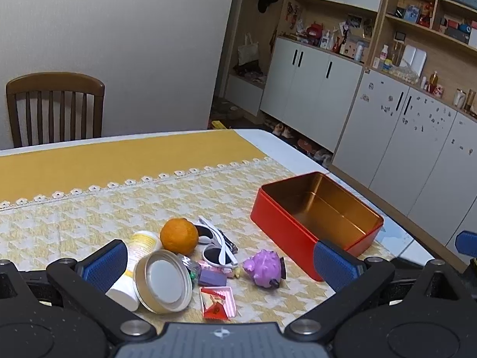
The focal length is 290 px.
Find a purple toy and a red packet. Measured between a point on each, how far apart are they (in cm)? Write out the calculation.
Purple toy: pixel (265, 267), depth ≈ 35.9 cm
Red packet: pixel (217, 304), depth ≈ 31.2 cm
Difference in the image plane ≈ 6.8 cm
Depth difference = 35.9 − 31.2 = 4.7 cm
Straight-line distance = √(difference in the image plane² + depth difference²) = √(6.8² + 4.7²) = 8.3 cm
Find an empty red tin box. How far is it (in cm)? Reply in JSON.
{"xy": [315, 217], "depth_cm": 55.9}
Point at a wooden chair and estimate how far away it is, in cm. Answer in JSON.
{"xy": [55, 83], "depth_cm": 98.9}
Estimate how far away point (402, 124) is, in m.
1.774
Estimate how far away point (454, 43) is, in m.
1.407
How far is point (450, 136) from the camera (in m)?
1.484
